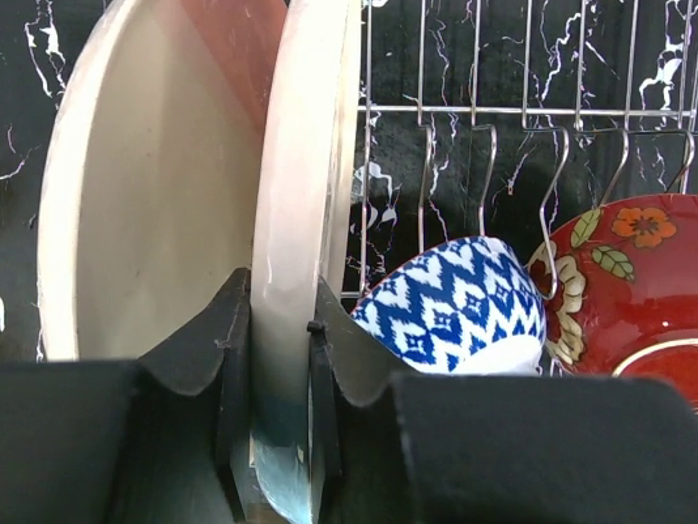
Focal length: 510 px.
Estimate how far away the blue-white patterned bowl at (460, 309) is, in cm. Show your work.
Physical size ≈ 8.4 cm
Edges: (357, 305), (541, 305)
Size in pixels = 541 - 357 = 184 px
Distance from the camera = focal length × physical size / size in pixels = 510 × 8.4 / 184 = 23.3 cm
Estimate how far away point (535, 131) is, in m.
0.313
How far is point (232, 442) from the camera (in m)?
0.084
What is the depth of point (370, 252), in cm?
32.3
